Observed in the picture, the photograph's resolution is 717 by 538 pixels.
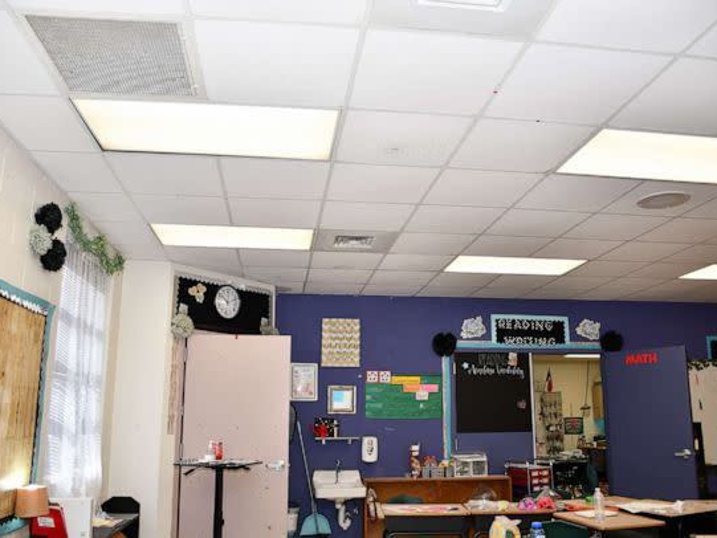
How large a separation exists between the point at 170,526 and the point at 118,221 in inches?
116

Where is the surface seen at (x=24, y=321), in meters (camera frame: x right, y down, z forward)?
(-1.96, 0.31, 3.89)

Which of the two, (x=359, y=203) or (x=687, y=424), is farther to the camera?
(x=687, y=424)

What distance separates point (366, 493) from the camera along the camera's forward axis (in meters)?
7.39

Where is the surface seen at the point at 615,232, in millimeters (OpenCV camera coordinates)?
(2184, -310, 5660)

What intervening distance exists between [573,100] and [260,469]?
4797 mm

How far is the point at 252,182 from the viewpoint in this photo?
4.48m

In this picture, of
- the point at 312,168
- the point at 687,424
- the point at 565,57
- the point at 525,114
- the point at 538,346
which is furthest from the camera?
the point at 538,346

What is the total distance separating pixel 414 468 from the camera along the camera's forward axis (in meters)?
7.81

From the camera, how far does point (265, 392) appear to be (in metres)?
6.77

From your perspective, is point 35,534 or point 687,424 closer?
point 35,534

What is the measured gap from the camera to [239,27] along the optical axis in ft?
8.92

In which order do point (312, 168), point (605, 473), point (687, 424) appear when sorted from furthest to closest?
point (605, 473), point (687, 424), point (312, 168)

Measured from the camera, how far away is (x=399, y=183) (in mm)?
4501

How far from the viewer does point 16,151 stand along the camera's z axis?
383cm

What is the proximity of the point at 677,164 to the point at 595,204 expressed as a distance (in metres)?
0.69

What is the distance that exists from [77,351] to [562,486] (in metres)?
6.10

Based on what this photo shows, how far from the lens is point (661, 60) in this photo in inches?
117

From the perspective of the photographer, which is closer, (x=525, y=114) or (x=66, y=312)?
(x=525, y=114)

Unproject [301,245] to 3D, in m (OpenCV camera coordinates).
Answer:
(-0.53, -0.22, 6.16)

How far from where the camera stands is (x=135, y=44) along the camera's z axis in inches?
112

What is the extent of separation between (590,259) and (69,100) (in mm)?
5004

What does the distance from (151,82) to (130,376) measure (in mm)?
3800
